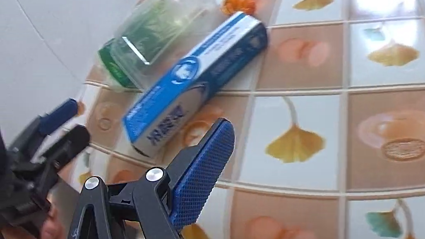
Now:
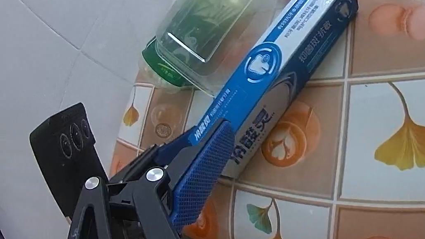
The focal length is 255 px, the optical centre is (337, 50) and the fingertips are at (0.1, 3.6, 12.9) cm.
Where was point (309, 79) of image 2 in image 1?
[221, 89]
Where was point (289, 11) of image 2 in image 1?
[213, 35]
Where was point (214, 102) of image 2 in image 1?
[146, 94]
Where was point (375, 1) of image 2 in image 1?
[285, 35]
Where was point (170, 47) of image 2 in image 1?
[123, 50]
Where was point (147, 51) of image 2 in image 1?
[103, 51]
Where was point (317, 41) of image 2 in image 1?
[229, 61]
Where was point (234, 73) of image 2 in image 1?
[165, 75]
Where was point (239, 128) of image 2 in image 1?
[158, 115]
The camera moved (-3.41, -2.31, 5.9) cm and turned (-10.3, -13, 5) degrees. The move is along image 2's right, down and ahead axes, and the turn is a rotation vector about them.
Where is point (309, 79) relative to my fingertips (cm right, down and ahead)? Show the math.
Match in image 1: (221, 89)
Lens distortion: too large to triangulate
Depth by eye ≈ 22.4 cm
Right of the camera = (x - centre x) × depth / focal length = (309 - 337) × 22.4 / 255 = -2.5 cm
Down from the camera = (y - centre y) × depth / focal length = (79 - 50) × 22.4 / 255 = 2.5 cm
Offset = (right, down, depth) - fingertips = (-2.5, 2.5, 22.4) - (0.1, 3.6, 12.9) = (-2.6, -1.1, 9.5) cm
Would the fingertips close on that exact spot? no
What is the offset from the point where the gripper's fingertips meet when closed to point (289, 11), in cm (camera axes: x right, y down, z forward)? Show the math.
Match in image 1: (213, 35)
Lens distortion: too large to triangulate
Depth by eye ≈ 22.8 cm
Right of the camera ≈ -4.4 cm
Down from the camera ≈ -3.6 cm
Offset = (right, down, depth) - fingertips = (-4.4, -3.6, 22.8) - (0.1, 3.6, 12.9) = (-4.5, -7.2, 9.9) cm
Would the fingertips close on that exact spot? no
